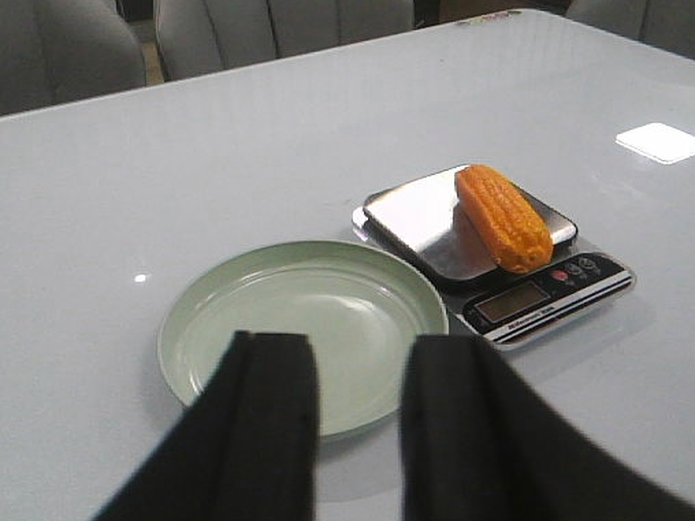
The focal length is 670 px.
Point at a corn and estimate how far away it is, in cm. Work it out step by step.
Location: (515, 234)
Endpoints: (478, 232), (527, 202)
Apparent size = √((527 - 478)² + (232 - 202)²) = 57 px
True size ≈ 4.2 cm
Depth = focal length × true size / apparent size = 670 × 4.2 / 57 = 49.4 cm
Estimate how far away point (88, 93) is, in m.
1.065
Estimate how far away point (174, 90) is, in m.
0.889
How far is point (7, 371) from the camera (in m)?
0.468
